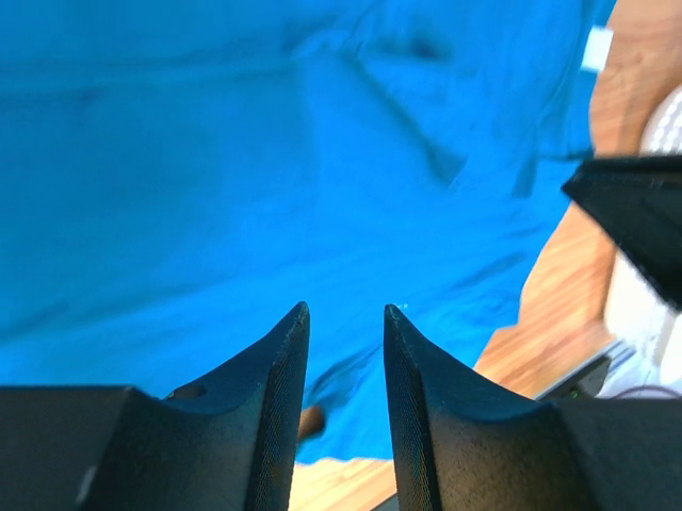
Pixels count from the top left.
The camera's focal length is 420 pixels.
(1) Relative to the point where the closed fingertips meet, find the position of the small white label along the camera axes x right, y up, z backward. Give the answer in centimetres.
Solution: 17.6, 17.3, -13.5
